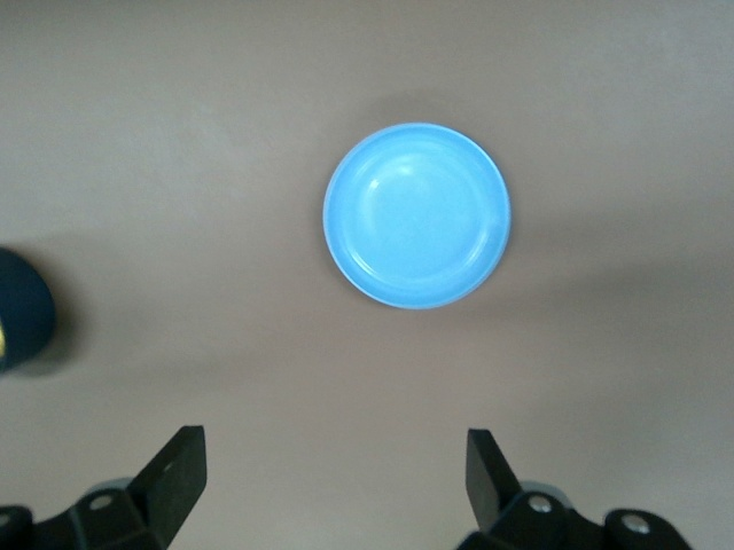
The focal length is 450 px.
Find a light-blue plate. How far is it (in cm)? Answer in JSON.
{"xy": [416, 205], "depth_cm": 48.4}
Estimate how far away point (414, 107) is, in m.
0.470
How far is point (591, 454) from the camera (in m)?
0.542
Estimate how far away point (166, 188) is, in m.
0.510
